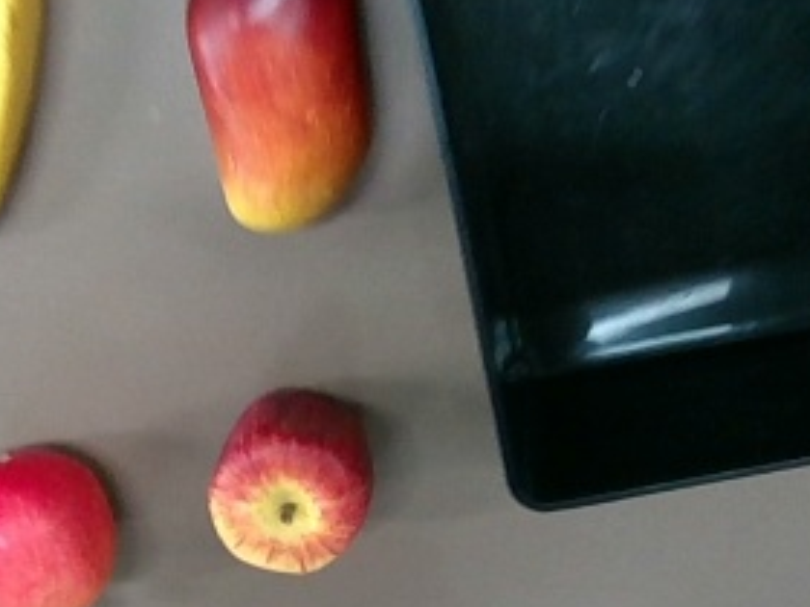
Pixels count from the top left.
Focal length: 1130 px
For horizontal centring in the photo, must the evenly red round fruit at [21, 530] travel left or right?
right

To get to the evenly red round fruit at [21, 530] in this view, which way must the apple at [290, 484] slide, left or right?
left

Quick check: is the apple less than 0.1 m wide? True or false?
True

